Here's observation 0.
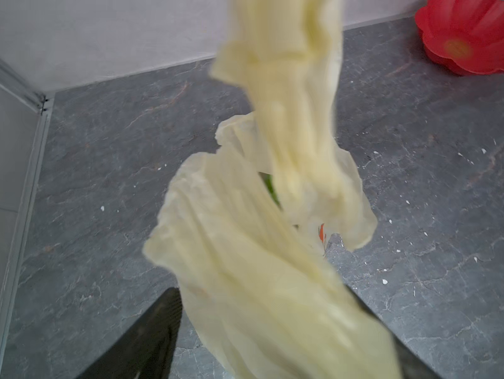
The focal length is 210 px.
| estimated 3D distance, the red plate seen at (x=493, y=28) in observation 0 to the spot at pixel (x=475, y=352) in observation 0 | 65 cm |
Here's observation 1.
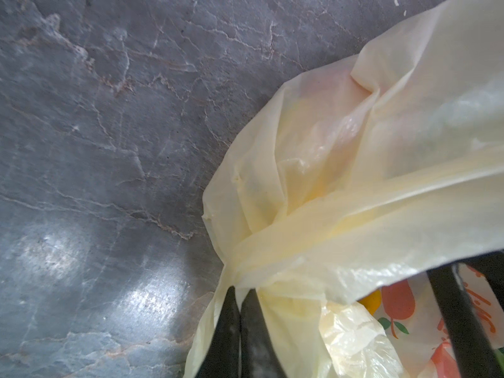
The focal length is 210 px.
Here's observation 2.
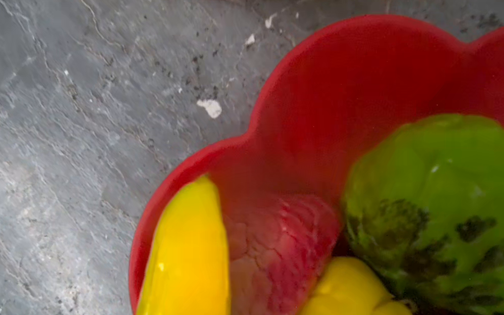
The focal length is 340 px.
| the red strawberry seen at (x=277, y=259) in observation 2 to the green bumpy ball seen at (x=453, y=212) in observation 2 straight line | 6 cm |
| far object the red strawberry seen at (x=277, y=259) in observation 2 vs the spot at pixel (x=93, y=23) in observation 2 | the spot at pixel (x=93, y=23) in observation 2 |
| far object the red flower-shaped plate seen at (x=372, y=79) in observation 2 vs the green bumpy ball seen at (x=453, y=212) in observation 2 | the red flower-shaped plate |
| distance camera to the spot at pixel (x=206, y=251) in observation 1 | 13 cm |
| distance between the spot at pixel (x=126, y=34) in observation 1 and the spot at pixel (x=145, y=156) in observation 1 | 6 cm |
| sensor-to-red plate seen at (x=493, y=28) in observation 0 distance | 48 cm |
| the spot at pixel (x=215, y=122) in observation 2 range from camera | 19 cm |
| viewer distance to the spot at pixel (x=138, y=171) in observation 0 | 46 cm |
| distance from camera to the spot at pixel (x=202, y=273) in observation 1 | 13 cm |
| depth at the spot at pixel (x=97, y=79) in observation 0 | 55 cm |
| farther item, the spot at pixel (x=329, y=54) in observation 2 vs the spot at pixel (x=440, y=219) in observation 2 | the spot at pixel (x=329, y=54) in observation 2 |
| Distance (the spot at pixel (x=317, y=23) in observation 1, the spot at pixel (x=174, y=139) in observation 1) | 13 cm |
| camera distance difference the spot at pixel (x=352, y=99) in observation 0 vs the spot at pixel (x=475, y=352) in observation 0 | 16 cm |
